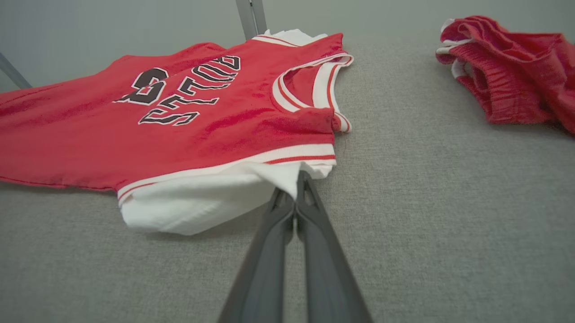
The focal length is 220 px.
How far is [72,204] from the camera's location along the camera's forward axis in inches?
7.37

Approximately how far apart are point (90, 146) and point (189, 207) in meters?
0.17

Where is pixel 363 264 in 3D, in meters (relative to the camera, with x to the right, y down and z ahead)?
(0.046, 0.062, 0.130)

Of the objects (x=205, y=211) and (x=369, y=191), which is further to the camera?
(x=369, y=191)

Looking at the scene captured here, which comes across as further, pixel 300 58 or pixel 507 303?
pixel 300 58

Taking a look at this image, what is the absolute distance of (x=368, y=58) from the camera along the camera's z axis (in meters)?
0.29

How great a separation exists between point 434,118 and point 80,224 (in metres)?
0.31

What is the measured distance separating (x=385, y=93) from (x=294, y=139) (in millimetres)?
119

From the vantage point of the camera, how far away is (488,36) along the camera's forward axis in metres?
0.18

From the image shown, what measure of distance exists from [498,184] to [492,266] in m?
0.06

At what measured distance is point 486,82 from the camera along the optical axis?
18.9 cm

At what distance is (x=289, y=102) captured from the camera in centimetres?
22.6

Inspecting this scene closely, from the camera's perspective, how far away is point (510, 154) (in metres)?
0.16

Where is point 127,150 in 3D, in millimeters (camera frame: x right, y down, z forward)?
(-152, -9, 209)

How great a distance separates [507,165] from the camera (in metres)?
0.15

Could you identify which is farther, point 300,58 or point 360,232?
point 300,58

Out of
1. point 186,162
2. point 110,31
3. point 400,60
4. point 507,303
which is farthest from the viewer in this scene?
point 110,31

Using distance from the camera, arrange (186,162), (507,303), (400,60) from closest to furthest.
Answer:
(507,303) < (186,162) < (400,60)

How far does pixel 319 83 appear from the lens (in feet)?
0.81

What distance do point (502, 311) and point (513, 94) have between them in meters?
0.15

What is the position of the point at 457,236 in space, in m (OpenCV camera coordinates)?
(0.104, 0.046, 0.131)

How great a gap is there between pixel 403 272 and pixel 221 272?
0.11 m

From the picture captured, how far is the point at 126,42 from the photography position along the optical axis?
73.2 cm
